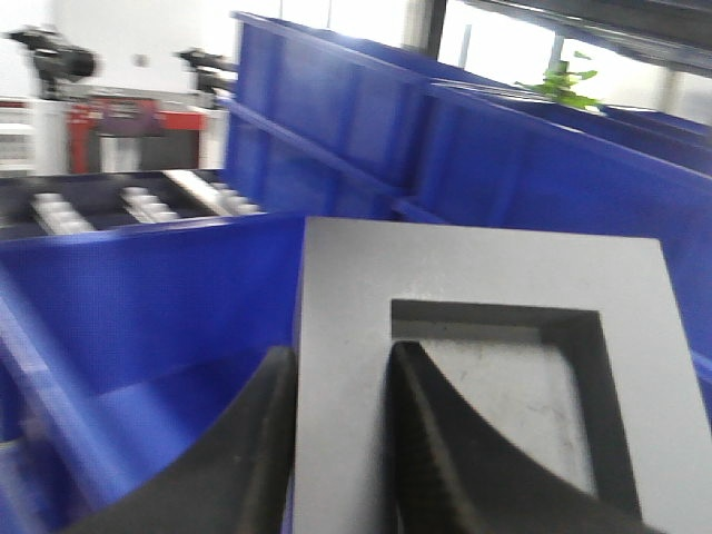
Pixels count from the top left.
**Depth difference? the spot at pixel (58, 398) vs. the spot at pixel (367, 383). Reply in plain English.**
188 mm, approximately.

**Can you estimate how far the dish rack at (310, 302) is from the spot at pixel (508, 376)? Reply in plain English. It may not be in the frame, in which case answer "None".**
None

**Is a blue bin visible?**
Yes.

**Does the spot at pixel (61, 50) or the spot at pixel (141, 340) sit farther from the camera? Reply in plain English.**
Looks like the spot at pixel (61, 50).

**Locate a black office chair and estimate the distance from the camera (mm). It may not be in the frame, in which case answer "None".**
None

